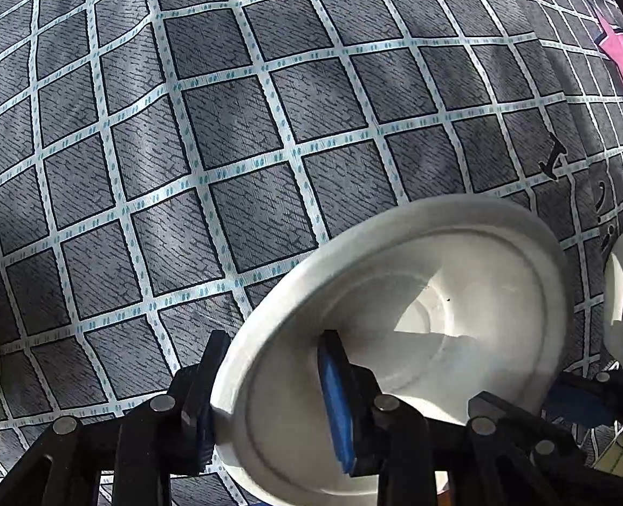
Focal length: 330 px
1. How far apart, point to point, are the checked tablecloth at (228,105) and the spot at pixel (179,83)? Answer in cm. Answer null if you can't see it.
2.5
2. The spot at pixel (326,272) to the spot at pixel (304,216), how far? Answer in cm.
6.2
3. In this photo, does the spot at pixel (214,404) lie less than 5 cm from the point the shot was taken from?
No
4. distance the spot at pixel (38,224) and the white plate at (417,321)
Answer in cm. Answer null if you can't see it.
17.5
